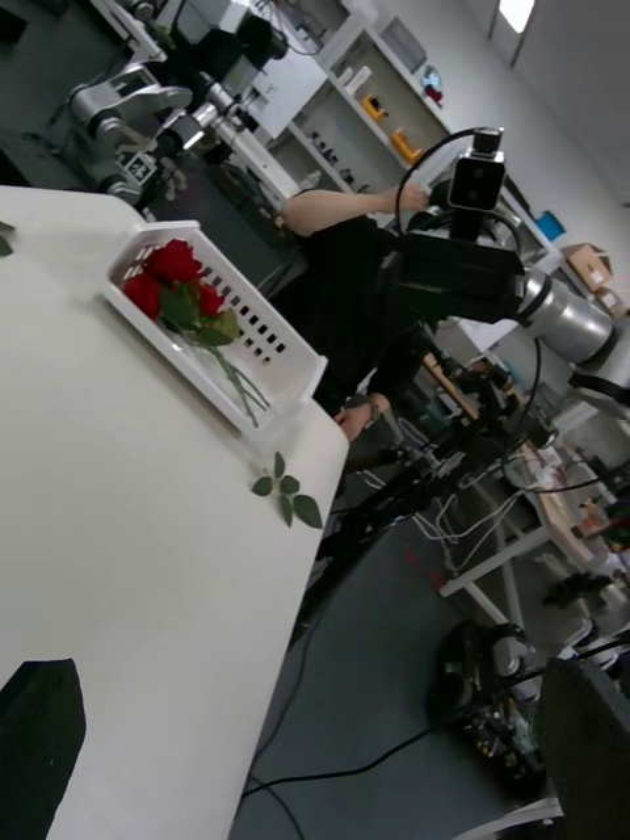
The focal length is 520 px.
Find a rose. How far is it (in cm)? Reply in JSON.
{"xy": [177, 260], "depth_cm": 77.8}
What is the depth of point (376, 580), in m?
2.560
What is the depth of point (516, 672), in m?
2.233
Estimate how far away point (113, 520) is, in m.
0.533
